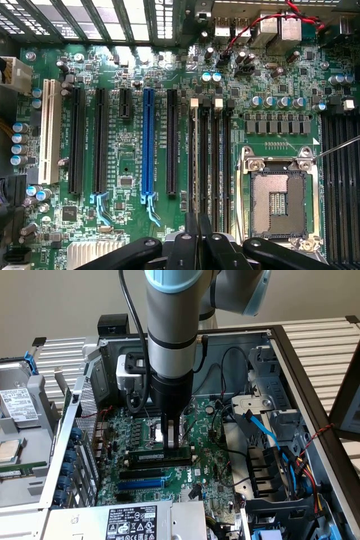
Seen from the camera, the surface at (68, 180) lies at a depth of 186 millimeters.
The distance from the camera to the surface at (121, 35) is 189 millimeters.
The open CPU socket at (278, 202) lies at roughly 199 millimeters from the camera.
The depth at the surface at (75, 60) is 198 millimeters.
The camera is separated from the surface at (309, 164) by 198 millimeters.
